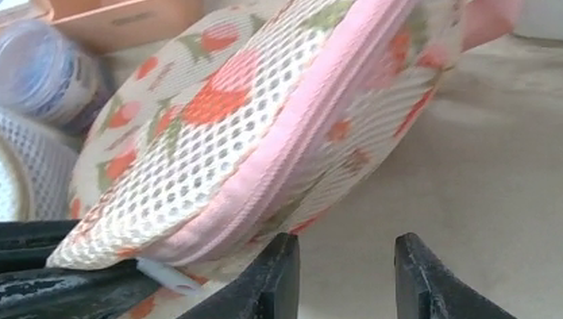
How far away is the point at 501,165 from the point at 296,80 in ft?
0.676

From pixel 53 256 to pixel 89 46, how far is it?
29.7cm

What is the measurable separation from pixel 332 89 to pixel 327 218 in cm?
21.3

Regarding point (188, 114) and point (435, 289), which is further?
point (188, 114)

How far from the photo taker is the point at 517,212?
277 millimetres

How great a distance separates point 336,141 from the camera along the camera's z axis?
4.58 inches

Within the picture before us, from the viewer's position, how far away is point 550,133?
0.282 m

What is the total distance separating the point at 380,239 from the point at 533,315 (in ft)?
0.278

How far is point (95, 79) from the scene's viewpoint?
39.1cm

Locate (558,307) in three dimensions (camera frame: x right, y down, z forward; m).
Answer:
(0.129, 0.069, 0.256)

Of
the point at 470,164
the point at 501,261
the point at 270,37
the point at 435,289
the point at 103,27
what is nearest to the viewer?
the point at 435,289

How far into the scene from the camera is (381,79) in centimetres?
11.7

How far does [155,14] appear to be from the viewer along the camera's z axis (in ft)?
1.243

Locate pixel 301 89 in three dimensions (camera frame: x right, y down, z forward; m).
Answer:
(0.004, -0.013, 0.111)

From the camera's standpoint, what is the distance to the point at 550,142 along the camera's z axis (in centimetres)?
28.0

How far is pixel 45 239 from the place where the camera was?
14.4 centimetres

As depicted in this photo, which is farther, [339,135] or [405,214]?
[405,214]

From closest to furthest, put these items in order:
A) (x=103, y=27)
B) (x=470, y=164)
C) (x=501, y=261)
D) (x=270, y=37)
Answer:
(x=270, y=37) → (x=501, y=261) → (x=470, y=164) → (x=103, y=27)

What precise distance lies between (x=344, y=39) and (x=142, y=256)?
61mm

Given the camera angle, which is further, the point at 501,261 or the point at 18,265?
the point at 501,261

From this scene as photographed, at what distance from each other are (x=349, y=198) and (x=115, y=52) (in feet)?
0.670

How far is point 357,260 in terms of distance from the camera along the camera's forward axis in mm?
303

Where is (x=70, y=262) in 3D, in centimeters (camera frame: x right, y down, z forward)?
(-4.7, 2.3, 13.6)
